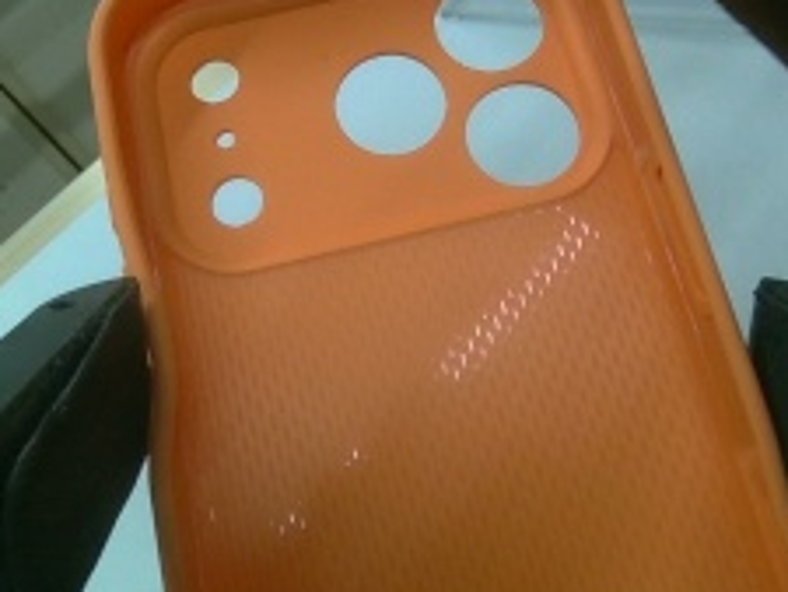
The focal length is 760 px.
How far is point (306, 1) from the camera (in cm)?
10.8
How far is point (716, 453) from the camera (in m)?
0.088
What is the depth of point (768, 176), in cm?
21.9
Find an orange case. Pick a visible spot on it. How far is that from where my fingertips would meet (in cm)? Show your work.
Where the fingertips would meet: at (436, 324), depth ≈ 11.4 cm
Orange case: at (471, 495), depth ≈ 8.9 cm
Forward = object depth - fingertip depth = 8.9 - 11.4 = -2.5 cm
Right of the fingertips ≈ 0.2 cm
Down from the fingertips ≈ 1.9 cm
Distance = √(forward² + right² + down²) = √((-2.5)² + 0.2² + 1.9²) = 3.1 cm
